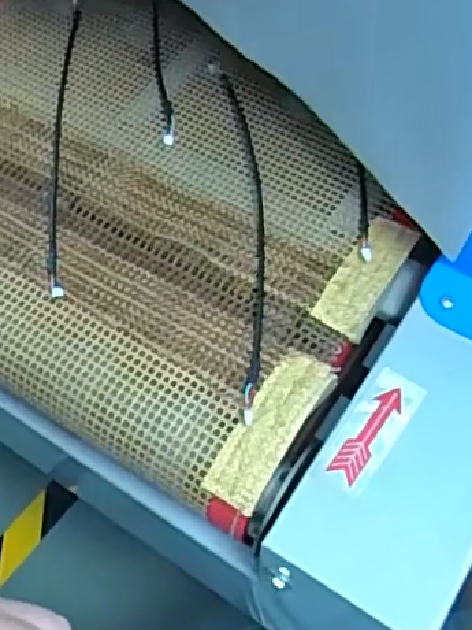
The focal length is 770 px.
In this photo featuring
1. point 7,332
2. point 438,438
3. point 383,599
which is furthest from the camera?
point 7,332

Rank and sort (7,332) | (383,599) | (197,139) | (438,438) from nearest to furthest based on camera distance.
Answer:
(383,599), (438,438), (7,332), (197,139)

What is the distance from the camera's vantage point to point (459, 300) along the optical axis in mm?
426

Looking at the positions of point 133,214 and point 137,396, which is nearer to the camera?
point 137,396

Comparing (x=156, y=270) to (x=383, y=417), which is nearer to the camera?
(x=383, y=417)

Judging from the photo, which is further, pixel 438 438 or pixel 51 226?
pixel 51 226

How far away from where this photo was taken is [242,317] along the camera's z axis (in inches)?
17.18

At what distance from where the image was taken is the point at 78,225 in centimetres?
47.2

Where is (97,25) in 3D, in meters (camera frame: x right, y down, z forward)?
(-0.103, -0.215, 0.567)

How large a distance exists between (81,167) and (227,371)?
0.578 ft

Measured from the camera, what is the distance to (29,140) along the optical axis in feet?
1.669

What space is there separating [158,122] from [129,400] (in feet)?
0.667

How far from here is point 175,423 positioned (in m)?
0.408

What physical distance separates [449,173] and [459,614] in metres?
0.520

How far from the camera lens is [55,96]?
0.529 metres

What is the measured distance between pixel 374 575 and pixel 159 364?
155mm

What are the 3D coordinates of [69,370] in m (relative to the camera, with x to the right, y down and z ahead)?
(-0.093, 0.031, 0.427)

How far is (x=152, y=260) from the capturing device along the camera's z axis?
45.7 centimetres

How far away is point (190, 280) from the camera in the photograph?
17.69 inches

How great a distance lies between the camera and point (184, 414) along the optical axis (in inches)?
16.14

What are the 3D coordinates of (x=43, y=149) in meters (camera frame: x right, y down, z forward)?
(-0.127, -0.109, 0.503)

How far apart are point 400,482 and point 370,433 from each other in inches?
1.10

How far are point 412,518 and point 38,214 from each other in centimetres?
28.2
